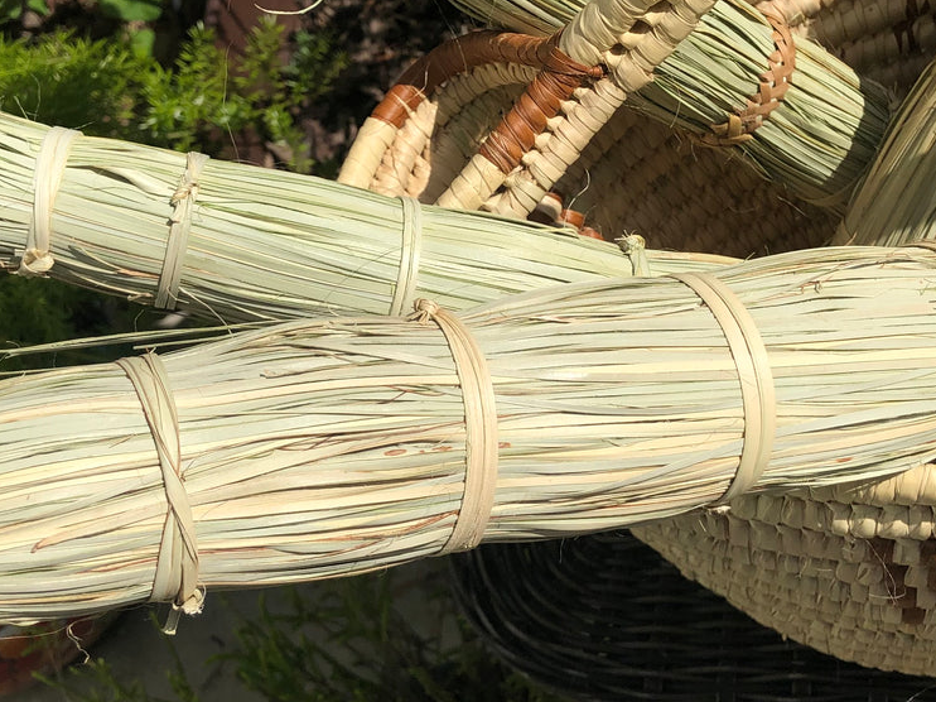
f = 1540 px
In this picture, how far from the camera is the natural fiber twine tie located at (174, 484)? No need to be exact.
The natural fiber twine tie located at (174, 484) sits about 41 cm away.
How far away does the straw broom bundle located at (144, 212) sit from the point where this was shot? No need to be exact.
The depth is 50 cm.
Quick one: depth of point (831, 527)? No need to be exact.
Close to 47 cm.
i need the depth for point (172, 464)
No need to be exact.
42 cm.
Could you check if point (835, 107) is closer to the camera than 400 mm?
No.
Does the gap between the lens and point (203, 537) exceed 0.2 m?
Yes.
